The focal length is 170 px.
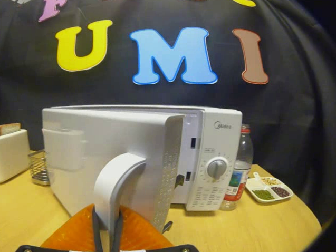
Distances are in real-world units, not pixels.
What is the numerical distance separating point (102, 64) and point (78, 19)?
15.05 inches

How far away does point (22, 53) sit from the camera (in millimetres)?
646

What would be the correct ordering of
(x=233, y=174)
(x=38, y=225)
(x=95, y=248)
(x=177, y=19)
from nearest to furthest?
1. (x=95, y=248)
2. (x=38, y=225)
3. (x=233, y=174)
4. (x=177, y=19)

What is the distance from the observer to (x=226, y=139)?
0.960 feet

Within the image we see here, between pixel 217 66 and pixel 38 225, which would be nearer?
pixel 38 225

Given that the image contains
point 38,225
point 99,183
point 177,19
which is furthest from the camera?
point 177,19

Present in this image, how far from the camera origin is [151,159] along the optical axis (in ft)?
0.400

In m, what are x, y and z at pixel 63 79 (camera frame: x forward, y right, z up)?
(0.674, -0.465, 0.266)

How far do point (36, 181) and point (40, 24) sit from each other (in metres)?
1.006

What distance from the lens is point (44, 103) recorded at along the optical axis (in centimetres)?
68.1

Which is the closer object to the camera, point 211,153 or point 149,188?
point 149,188

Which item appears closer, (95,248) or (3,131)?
(95,248)

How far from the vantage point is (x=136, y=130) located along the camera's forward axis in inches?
4.93

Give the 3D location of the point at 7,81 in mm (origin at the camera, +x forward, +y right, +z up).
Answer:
(647, -887, 342)

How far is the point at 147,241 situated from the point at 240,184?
0.314m

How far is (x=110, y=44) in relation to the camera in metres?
0.665

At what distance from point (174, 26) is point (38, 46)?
28.29 inches

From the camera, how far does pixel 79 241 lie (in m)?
0.066

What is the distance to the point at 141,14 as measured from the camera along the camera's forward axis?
2.139 feet

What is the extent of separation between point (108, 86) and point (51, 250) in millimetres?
716

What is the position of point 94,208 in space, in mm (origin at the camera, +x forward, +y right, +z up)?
(107, -50, -71)

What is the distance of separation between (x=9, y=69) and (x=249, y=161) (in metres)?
1.211

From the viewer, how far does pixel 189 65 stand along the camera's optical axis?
66.0cm
